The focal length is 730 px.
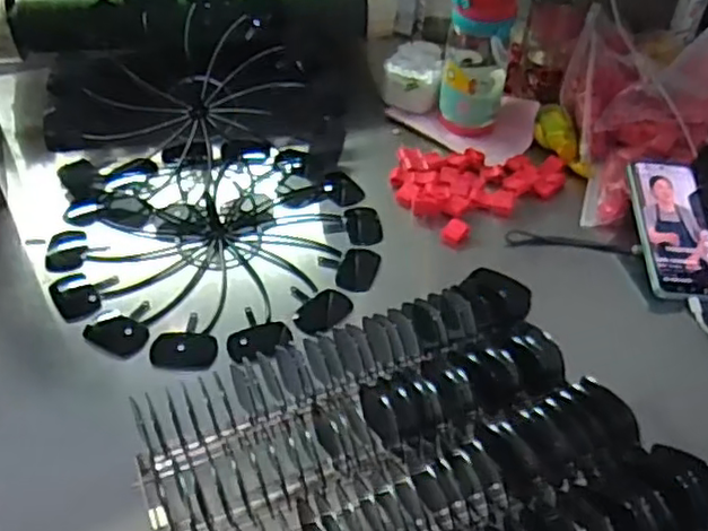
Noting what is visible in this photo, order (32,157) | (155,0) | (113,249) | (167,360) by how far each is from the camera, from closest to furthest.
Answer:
(167,360), (113,249), (155,0), (32,157)

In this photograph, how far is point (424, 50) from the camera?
923 mm

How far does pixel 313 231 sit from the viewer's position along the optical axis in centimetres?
77.1

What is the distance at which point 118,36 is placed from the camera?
2.779 ft

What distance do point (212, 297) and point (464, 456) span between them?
29.2cm

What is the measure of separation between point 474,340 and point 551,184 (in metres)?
0.323

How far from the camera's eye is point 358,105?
920 mm

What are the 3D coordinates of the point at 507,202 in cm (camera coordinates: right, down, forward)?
(16.9, -6.9, 79.7)

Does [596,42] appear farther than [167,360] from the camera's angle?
Yes

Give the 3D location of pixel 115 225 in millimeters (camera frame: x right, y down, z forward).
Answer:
(-249, -42, 772)

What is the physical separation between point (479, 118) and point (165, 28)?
1.258 ft

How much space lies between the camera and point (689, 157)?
795 millimetres

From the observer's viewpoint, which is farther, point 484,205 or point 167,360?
point 484,205

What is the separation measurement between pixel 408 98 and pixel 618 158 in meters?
0.266

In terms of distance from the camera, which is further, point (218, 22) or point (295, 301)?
point (218, 22)

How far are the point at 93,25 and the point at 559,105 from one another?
55.1cm

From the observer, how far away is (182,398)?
0.651 m

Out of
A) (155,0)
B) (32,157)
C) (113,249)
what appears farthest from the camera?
(32,157)

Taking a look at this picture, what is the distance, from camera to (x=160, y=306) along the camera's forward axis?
0.696 m

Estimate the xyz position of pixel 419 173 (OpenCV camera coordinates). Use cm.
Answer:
(7.4, -10.4, 82.3)

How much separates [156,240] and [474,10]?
41.6 centimetres

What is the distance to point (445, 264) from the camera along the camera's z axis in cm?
81.3

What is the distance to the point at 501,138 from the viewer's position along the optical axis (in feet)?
2.943
